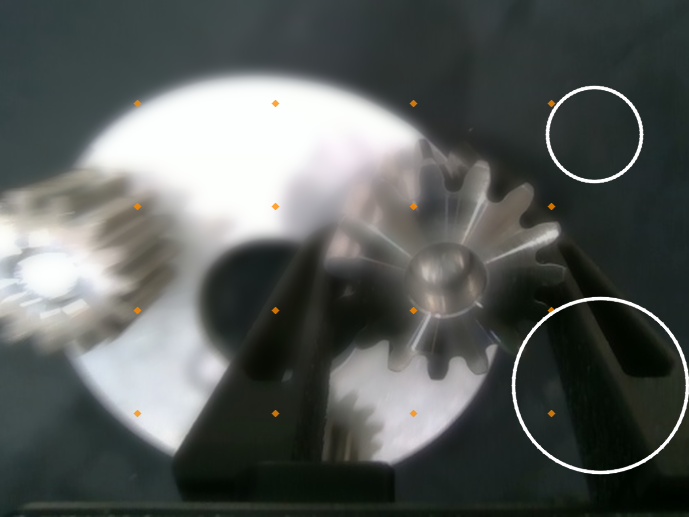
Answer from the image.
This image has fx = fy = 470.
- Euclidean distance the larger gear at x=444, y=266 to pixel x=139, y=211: 0.086 meters
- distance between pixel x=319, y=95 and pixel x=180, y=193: 0.048 meters
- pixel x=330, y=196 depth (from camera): 0.132 meters
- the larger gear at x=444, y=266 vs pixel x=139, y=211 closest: The larger gear at x=444, y=266
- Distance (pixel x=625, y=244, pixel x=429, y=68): 0.080 meters
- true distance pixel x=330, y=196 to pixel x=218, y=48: 0.048 meters
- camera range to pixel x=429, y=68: 0.122 meters
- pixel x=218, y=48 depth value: 0.125 meters
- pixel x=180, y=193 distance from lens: 0.135 meters
